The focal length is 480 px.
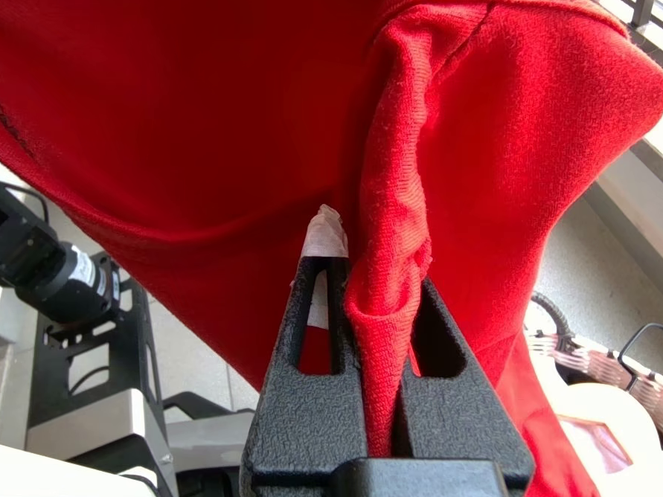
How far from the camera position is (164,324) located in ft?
3.892

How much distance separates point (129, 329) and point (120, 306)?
0.043 meters

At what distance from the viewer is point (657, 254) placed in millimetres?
842

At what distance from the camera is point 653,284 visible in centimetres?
88.5

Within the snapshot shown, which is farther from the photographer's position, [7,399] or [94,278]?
[7,399]

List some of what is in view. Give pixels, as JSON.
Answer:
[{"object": "garment", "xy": [388, 311]}]

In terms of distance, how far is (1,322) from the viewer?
130.9 cm

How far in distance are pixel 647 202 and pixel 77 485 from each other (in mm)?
887

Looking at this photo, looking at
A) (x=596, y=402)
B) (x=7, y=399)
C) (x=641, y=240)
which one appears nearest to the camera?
(x=596, y=402)

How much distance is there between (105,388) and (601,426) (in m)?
0.531

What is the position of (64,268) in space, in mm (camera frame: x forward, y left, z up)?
(544, 308, -23)

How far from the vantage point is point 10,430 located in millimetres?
1106

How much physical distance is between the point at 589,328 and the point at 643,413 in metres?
0.413

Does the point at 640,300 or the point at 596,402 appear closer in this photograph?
the point at 596,402

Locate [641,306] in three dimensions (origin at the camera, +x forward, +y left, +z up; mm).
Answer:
(868, -546, -103)

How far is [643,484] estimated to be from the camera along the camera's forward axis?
44.6cm

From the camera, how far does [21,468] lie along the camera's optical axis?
324 millimetres

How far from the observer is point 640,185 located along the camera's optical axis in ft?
2.673
